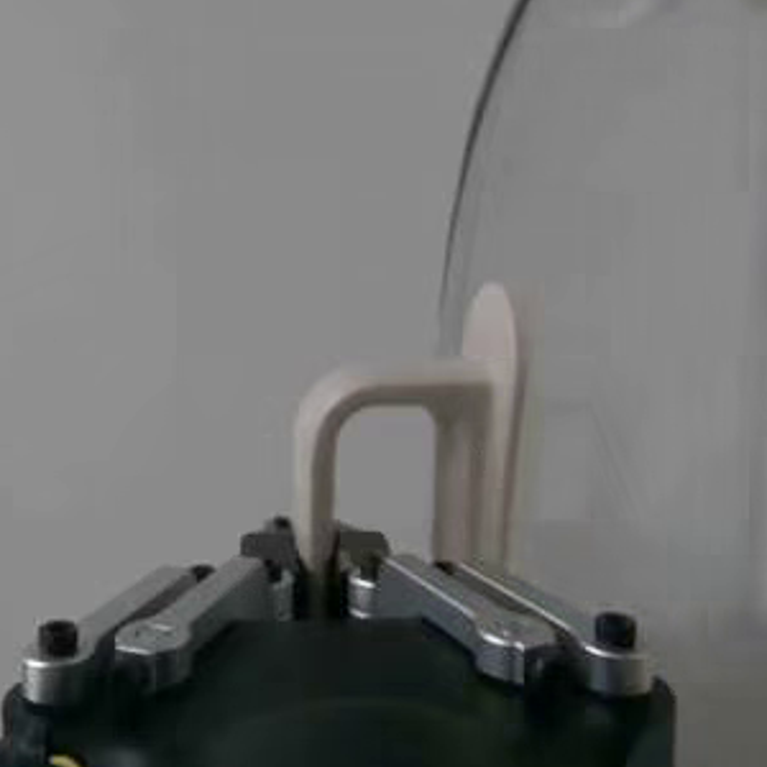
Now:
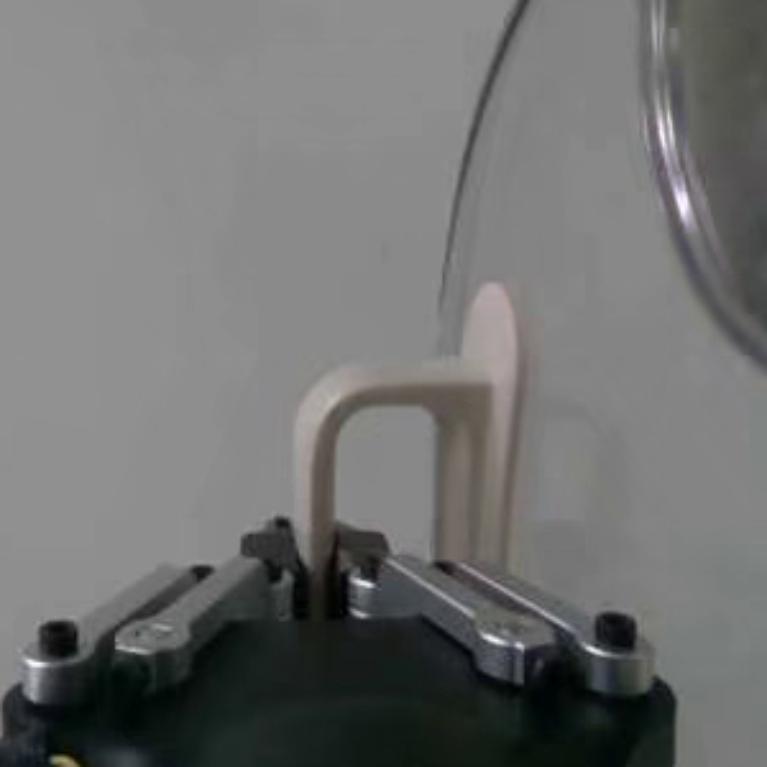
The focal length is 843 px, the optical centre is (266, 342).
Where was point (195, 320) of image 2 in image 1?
[125, 85]
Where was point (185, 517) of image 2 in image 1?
[123, 271]
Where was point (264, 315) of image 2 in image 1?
[187, 77]
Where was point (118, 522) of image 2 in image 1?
[64, 278]
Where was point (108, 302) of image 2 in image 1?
[47, 72]
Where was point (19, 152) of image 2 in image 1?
out of view
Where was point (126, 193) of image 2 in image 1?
out of view
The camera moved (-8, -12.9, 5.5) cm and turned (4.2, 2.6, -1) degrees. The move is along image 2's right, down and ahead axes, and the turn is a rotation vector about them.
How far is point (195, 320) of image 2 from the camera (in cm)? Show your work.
In image 1: (125, 85)
Lens distortion: small
With the camera's turn undone = (125, 85) rotated by (-4.2, -2.6, 1) degrees = (92, 147)
Parallax in y = 147 - 320 = -173 px
Pixels from centre = 147 - 342 = -195 px
Depth = (focal length * move down - pixels from centre * move ahead) / parallax = (843 * (-12.9) - (-195) * 5.5) / (-173) = (-10874.7 - (-1072.5)) / (-173) = -9802.2 / (-173) = 56.7 cm
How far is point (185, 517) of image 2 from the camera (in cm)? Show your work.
In image 1: (123, 271)
Lens distortion: small
With the camera's turn undone = (123, 271) rotated by (-4.2, -2.6, 1) degrees = (85, 330)
Parallax in y = 330 - 517 = -187 px
Pixels from centre = 330 - 342 = -12 px
Depth = (focal length * move down - pixels from centre * move ahead) / parallax = (843 * (-12.9) - (-12) * 5.5) / (-187) = (-10874.7 - (-66)) / (-187) = -10808.7 / (-187) = 57.8 cm
